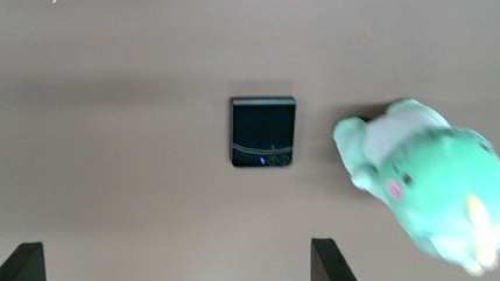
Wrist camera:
Question: left/right distance from the fingertips to the plush toy @ (x=432, y=181)
Answer: For the plush toy @ (x=432, y=181): 7.4 inches to the right.

Question: Suppose you drive the end effector forward by 10 inches. Would you still come up short of the plush toy @ (x=432, y=181)? Reply YES or NO.
Answer: NO

